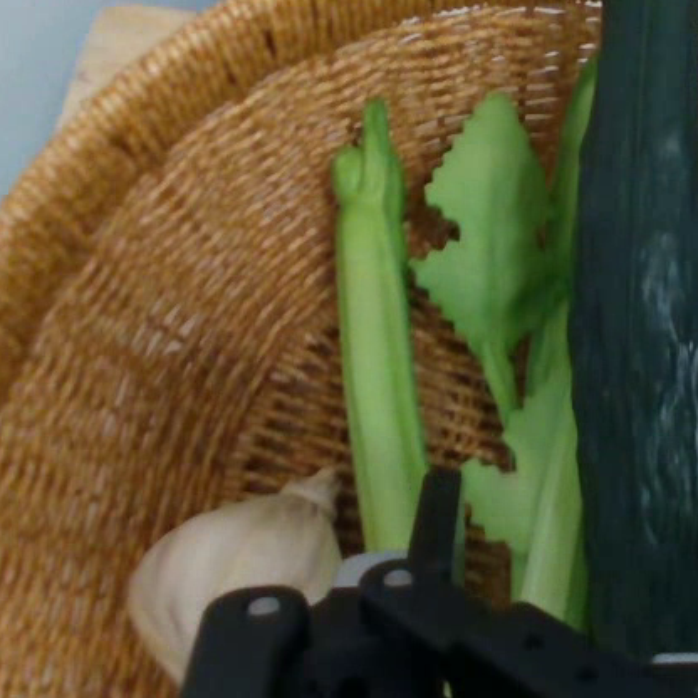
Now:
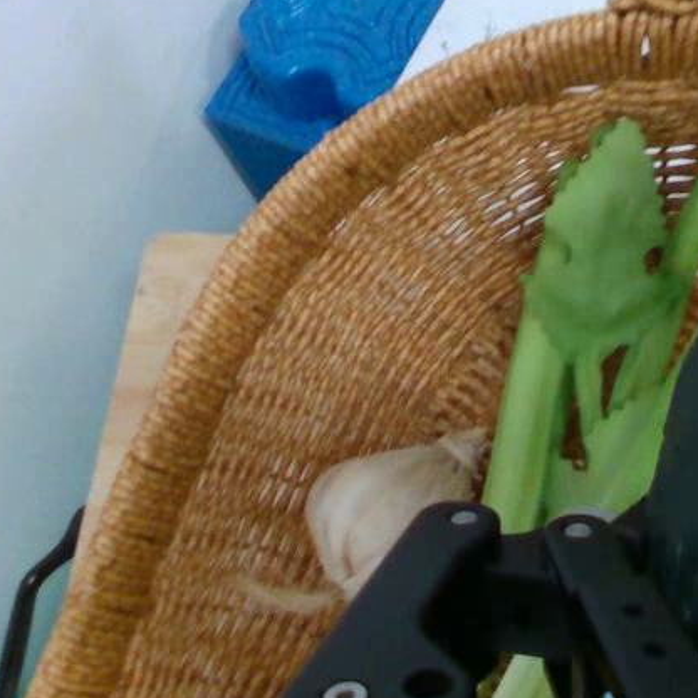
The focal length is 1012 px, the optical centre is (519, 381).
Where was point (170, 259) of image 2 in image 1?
[122, 40]
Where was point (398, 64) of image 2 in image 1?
out of view
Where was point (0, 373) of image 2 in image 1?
out of view
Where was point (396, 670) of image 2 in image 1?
on the gripper
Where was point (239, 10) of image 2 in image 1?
out of view
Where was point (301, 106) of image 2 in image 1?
out of view
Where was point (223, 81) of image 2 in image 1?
out of view
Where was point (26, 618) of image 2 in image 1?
out of view
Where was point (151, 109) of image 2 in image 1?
out of view
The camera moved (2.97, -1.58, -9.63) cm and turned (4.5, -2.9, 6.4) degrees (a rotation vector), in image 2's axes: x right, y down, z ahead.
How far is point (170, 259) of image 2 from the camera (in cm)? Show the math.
Same point in image 1: (122, 40)
Lens distortion: small
Corrected for the turn = (122, 40) rotated by (-4.5, 2.9, -6.4) degrees = (158, 173)
Shift in y = 173 - 259 = -86 px
Pixels from centre = 173 - 381 = -208 px
Depth = (focal length * move down - pixels from centre * move ahead) / shift = (1012 * (-1.58) - (-208) * (-9.63)) / (-86) = (-1598.96 - 2003.04) / (-86) = -3602 / (-86) = 41.9 cm
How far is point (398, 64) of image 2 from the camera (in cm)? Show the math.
Same point in image 1: out of view, so can't triangulate
Depth ~ 53.9 cm
